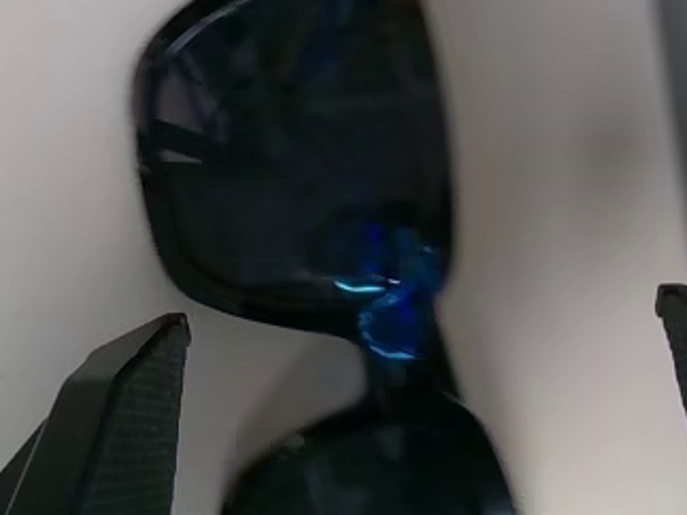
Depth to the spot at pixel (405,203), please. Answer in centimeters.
14.2 centimeters

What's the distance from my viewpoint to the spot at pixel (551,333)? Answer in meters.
0.155 meters

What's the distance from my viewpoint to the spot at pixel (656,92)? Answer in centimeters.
16.1 centimeters

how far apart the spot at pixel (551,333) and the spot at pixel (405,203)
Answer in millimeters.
39 millimeters

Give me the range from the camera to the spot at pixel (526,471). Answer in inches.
6.0 inches

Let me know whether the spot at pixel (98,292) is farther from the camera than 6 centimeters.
yes

